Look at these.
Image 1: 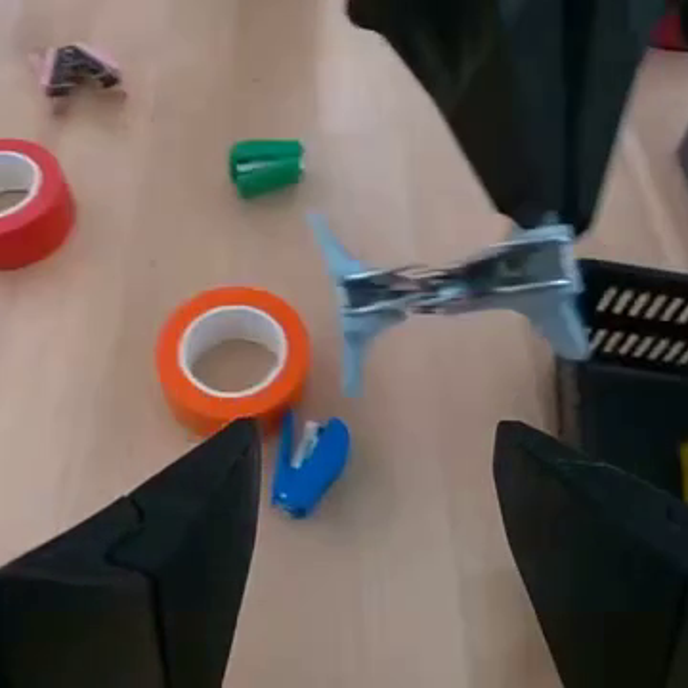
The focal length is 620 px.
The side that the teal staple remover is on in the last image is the right.
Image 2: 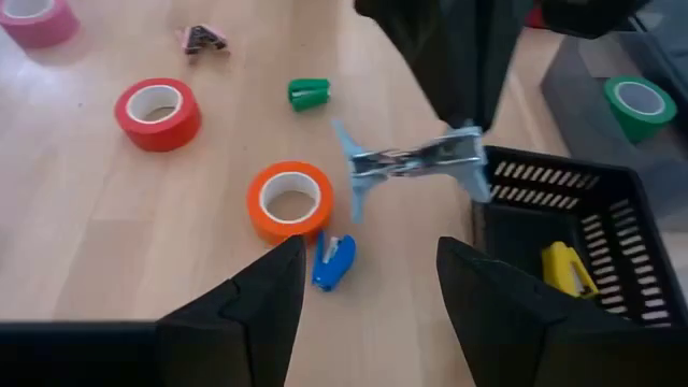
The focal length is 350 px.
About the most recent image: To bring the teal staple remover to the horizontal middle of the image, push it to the left.
